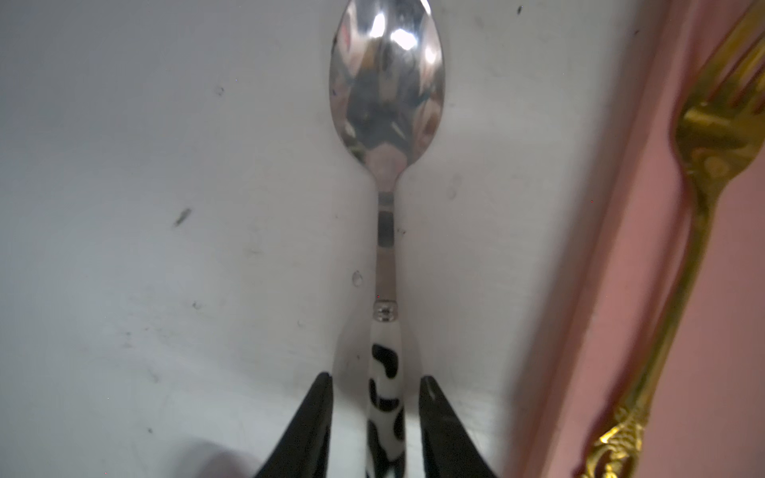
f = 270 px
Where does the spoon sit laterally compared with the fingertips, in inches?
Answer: 0.1 in right
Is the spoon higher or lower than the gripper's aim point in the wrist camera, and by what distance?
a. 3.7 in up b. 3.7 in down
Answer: a.
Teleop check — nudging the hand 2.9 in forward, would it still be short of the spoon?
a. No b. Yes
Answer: a.
